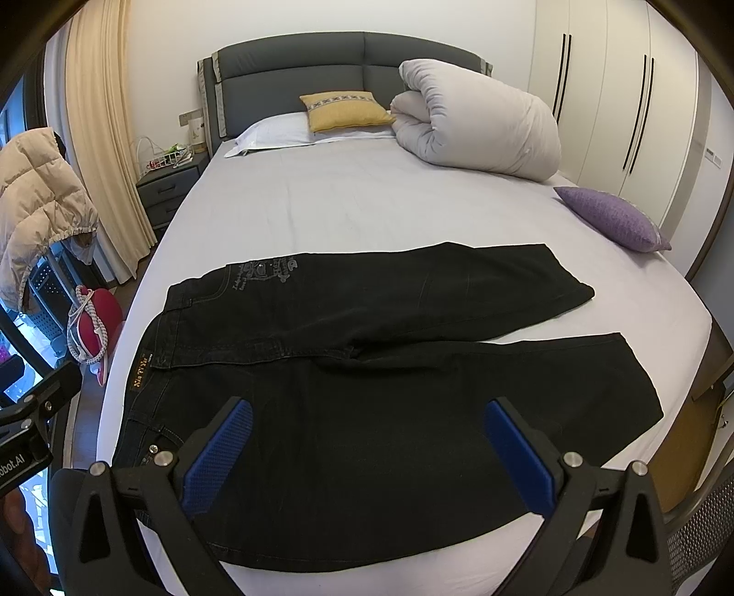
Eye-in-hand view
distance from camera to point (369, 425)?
About 0.262 metres.
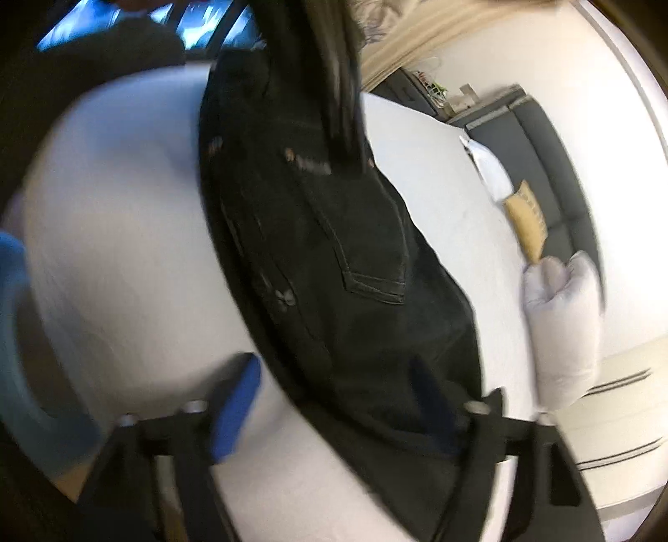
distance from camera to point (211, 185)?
About 0.149 metres.
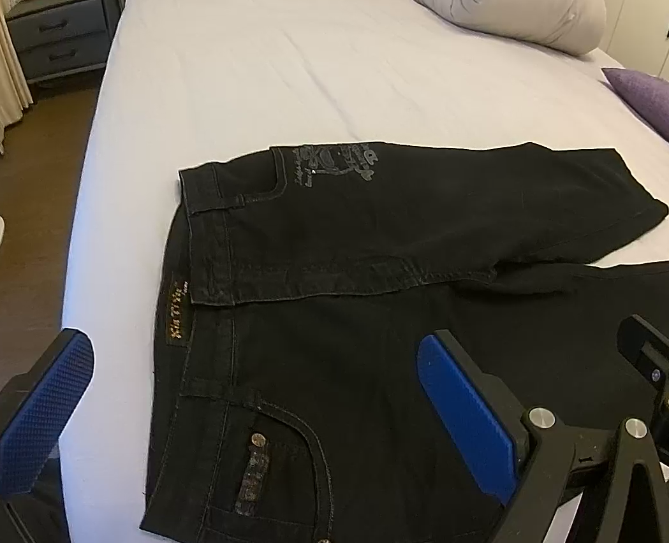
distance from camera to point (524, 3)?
About 0.859 metres.
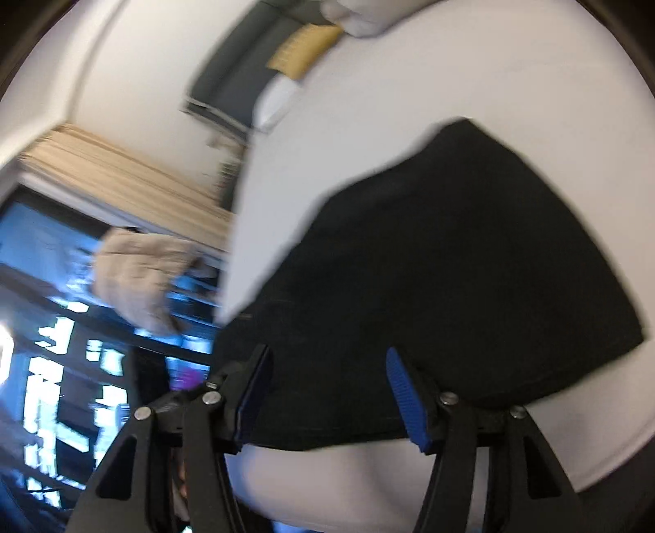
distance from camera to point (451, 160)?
About 0.191 metres.
